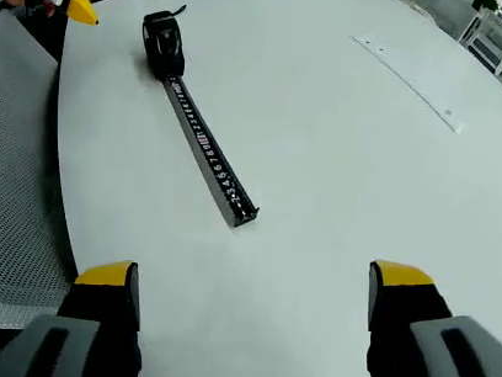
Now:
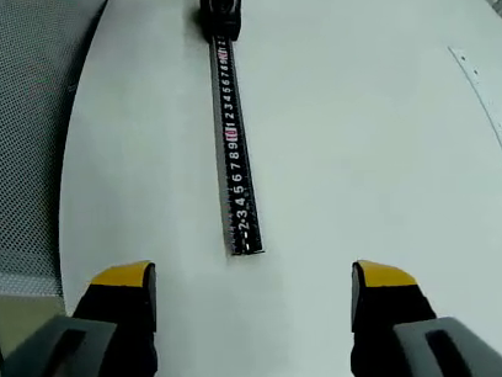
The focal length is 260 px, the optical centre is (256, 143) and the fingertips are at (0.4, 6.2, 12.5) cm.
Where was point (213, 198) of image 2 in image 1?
[204, 194]
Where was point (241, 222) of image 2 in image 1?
[232, 197]
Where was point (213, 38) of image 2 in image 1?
[165, 77]
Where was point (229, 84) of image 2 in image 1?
[189, 106]
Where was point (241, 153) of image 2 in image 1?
[215, 150]
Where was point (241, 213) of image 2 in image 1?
[230, 191]
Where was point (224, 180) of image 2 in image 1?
[209, 173]
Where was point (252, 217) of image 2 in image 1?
[240, 190]
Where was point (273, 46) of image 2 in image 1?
[214, 73]
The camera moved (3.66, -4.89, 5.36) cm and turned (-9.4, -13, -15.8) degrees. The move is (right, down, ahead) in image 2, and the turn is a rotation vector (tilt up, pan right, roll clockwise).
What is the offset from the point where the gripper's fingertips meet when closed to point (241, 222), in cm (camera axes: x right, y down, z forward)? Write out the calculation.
In image 1: (232, 197)
Lens distortion: small
With the camera's turn undone = (232, 197) rotated by (9.4, 13, 15.8) degrees = (283, 154)
Disparity in y = 154 - 222 = -68 px
Pixels from centre = 154 - 143 = 11 px
Depth = (focal length * move down - pixels from centre * move ahead) / disparity = (260 * (-4.89) - 11 * 5.36) / (-68) = (-1271.4 - 58.96) / (-68) = -1330.36 / (-68) = 19.6 cm
Right of the camera: about -1.2 cm
Down from the camera: about 6.1 cm
From the fingertips = (right, down, depth) - fingertips = (-1.2, 6.1, 19.6) - (0.4, 6.2, 12.5) = (-1.6, -0.1, 7.1) cm
Between the fingers? no
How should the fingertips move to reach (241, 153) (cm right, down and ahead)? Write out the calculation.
In image 1: (215, 150)
Lens distortion: small
With the camera's turn undone = (215, 150) rotated by (9.4, 13, 15.8) degrees = (279, 104)
Disparity in y = 104 - 153 = -49 px
Pixels from centre = 104 - 143 = -39 px
Depth = (focal length * move down - pixels from centre * move ahead) / disparity = (260 * (-4.89) - (-39) * 5.36) / (-49) = (-1271.4 - (-209.04)) / (-49) = -1062.36 / (-49) = 21.7 cm
Right of the camera = (x - centre x) * depth / focal length = (241 - 256) * 21.7 / 260 = -1.3 cm
Down from the camera = (y - centre y) * depth / focal length = (153 - 143) * 21.7 / 260 = 0.8 cm
From the fingertips = (right, down, depth) - fingertips = (-1.3, 0.8, 21.7) - (0.4, 6.2, 12.5) = (-1.7, -5.4, 9.2) cm
Between the fingers? no
